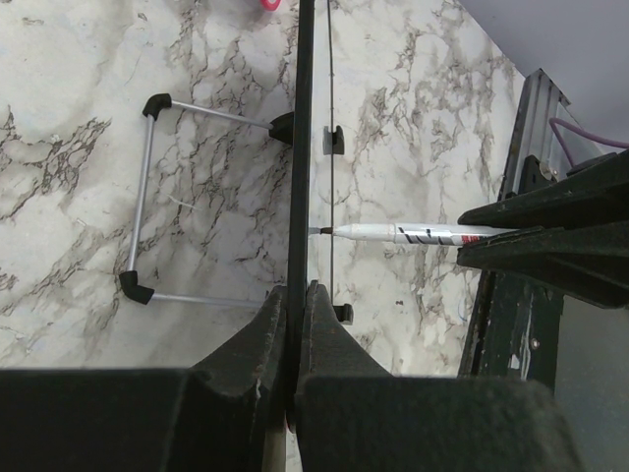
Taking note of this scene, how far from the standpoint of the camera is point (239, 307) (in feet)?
1.032

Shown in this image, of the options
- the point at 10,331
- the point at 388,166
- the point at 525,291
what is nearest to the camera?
the point at 10,331

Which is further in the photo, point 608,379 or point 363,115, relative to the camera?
point 608,379

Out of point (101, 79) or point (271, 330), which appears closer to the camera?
point (271, 330)

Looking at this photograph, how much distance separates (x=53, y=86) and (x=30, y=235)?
10.6 cm

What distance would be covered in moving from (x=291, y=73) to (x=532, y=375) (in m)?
0.417

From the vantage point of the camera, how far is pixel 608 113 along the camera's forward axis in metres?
0.743

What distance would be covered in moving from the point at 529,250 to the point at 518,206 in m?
0.020

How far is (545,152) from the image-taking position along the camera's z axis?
0.657 meters

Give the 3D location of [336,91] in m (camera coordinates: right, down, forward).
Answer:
(0.023, -0.150, 0.443)

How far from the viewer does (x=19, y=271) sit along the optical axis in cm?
24.7

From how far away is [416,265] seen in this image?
42.9cm

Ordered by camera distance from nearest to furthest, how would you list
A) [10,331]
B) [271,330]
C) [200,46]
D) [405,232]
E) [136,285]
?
[271,330], [405,232], [10,331], [136,285], [200,46]

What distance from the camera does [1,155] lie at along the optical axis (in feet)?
0.851

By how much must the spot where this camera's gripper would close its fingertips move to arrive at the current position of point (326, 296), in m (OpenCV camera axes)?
(0.010, 0.000, -0.006)

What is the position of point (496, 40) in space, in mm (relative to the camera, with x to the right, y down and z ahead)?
(312, -334, 721)

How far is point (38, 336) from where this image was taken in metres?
0.243

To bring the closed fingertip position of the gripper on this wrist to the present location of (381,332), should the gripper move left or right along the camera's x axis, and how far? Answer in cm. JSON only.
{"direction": "right", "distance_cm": 6.6}

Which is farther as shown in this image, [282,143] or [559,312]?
[559,312]

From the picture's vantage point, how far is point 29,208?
0.260m

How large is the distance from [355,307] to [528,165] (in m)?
0.390

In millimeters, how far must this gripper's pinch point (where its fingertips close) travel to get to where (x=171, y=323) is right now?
168

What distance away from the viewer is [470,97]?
58.8cm

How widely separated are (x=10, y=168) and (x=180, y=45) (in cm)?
16.7

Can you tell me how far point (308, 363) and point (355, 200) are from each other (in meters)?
0.334

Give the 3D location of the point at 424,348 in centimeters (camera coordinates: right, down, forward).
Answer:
(10.4, 10.7, 40.0)

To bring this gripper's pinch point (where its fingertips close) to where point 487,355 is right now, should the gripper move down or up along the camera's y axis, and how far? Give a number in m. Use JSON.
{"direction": "down", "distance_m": 0.105}
